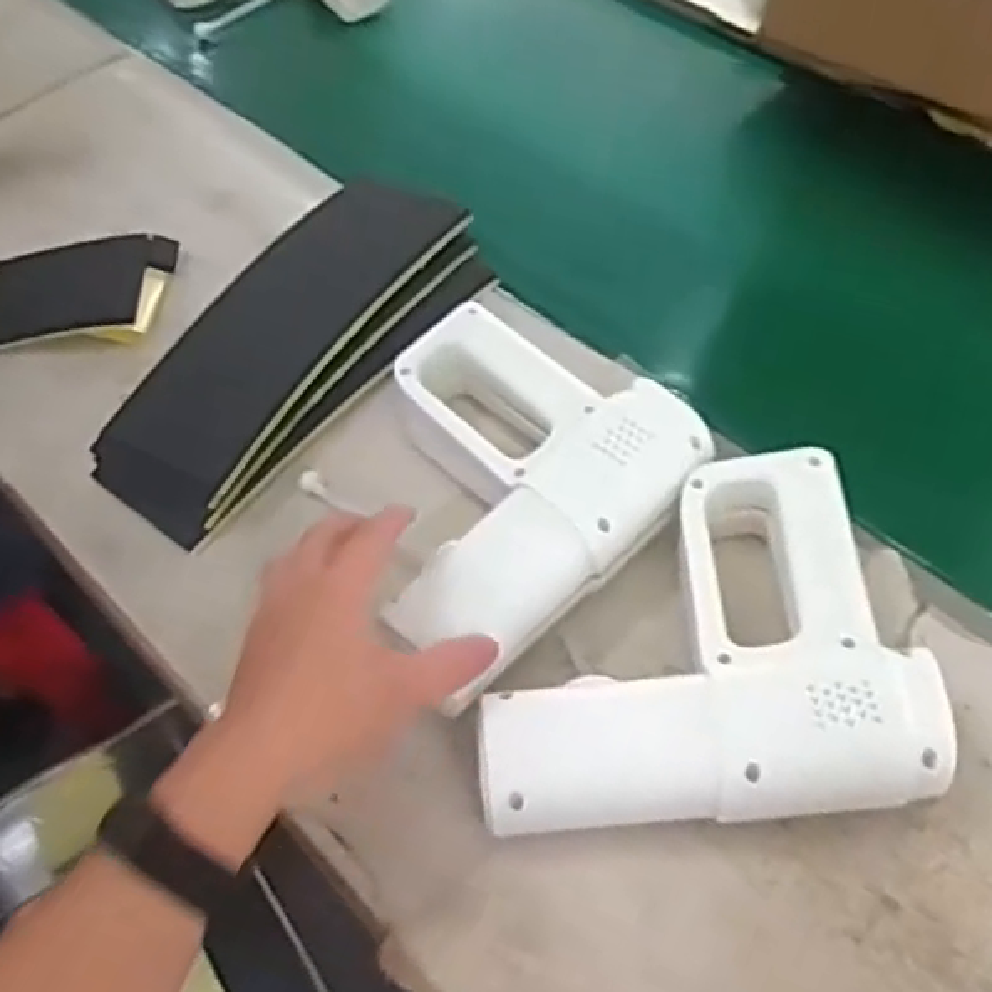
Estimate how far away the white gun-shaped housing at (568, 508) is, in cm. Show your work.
Edge pixels: (395, 632), (669, 388)
Real span ≈ 20.8 cm
Span in the image = √((669 − 395)² + (632 − 388)²) = 367 px
Focal length ≈ 1040 px
Distance from the camera = focal length × real span ÷ span in the image = 1040 × 20.8 ÷ 367 = 58.9 cm
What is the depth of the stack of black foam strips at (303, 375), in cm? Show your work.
Edge pixels: (125, 505), (452, 202)
Real span ≈ 29.7 cm
Span in the image = √((452 − 125)² + (505 − 202)²) = 446 px
Distance from the camera = focal length × real span ÷ span in the image = 1040 × 29.7 ÷ 446 = 69.3 cm
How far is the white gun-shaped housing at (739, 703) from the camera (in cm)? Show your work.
Edge pixels: (476, 730), (957, 733)
Real span ≈ 24.1 cm
Span in the image = √((957 − 476)² + (733 − 730)²) = 481 px
Distance from the camera = focal length × real span ÷ span in the image = 1040 × 24.1 ÷ 481 = 52.1 cm
